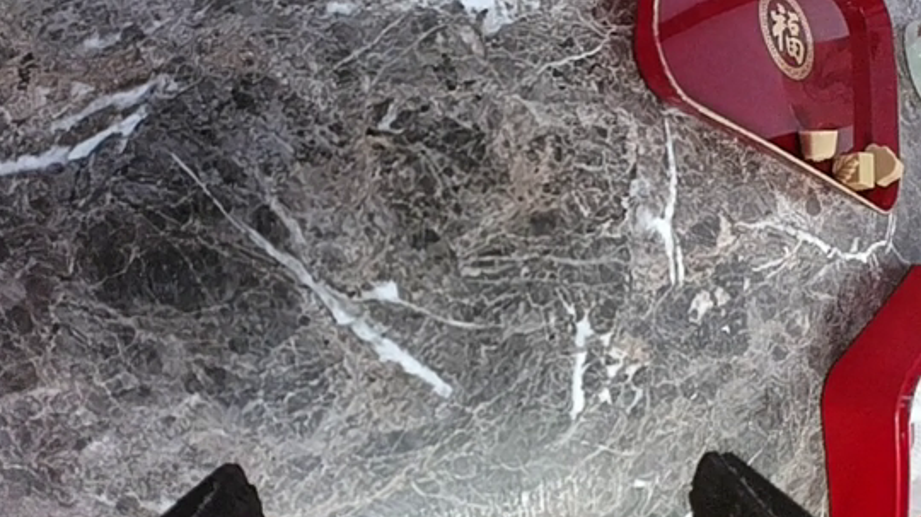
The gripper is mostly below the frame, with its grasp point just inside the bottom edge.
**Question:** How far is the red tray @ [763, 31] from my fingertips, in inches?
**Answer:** 11.0

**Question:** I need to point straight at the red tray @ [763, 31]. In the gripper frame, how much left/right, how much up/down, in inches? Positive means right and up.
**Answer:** 6.1, 1.9

